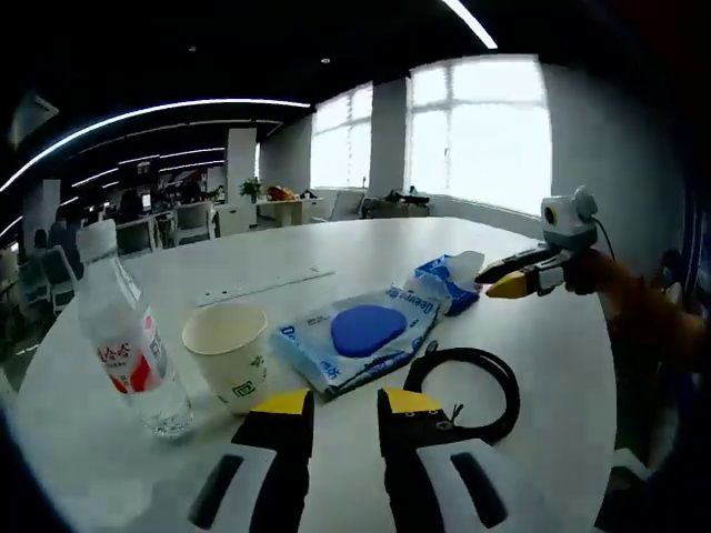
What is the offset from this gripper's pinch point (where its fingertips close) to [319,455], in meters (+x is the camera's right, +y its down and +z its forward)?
(-0.023, 0.084, 0.020)

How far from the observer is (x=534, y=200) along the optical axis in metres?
1.623

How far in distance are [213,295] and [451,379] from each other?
40.6 cm

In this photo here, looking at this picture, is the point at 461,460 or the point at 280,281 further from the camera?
the point at 280,281

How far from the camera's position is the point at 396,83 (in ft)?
8.450

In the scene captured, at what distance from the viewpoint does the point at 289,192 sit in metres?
3.579

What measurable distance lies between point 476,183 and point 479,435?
2674 millimetres

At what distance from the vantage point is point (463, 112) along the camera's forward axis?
199.5 centimetres

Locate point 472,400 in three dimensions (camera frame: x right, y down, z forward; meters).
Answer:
(0.119, 0.118, 0.190)

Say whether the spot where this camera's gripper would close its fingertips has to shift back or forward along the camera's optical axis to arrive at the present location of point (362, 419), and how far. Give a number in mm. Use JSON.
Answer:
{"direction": "forward", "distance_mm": 56}

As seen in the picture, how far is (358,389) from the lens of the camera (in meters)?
0.215

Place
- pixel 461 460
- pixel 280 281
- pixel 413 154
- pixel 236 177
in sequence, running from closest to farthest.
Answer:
pixel 461 460, pixel 280 281, pixel 413 154, pixel 236 177

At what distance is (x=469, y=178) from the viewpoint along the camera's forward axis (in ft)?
7.303

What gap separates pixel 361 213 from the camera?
9.708ft

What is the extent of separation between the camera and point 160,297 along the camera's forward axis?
36.6 centimetres

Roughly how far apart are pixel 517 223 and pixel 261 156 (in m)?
6.348

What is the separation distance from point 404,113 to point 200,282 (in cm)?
342.4

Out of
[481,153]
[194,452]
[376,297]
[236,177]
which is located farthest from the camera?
[236,177]

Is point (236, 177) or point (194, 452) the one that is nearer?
point (194, 452)

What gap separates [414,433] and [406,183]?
333.3cm

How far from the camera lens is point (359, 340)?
0.868ft

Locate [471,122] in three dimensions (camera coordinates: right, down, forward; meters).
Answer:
(1.345, -1.803, 1.960)

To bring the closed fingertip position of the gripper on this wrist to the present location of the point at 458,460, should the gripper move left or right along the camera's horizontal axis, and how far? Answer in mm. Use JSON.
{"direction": "right", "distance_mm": 35}

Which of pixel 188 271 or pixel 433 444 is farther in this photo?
pixel 188 271

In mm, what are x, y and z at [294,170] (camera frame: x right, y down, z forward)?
(-1358, -2606, 4961)

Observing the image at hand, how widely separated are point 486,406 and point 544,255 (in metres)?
0.221

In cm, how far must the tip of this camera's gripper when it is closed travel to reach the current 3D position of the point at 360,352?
12.7
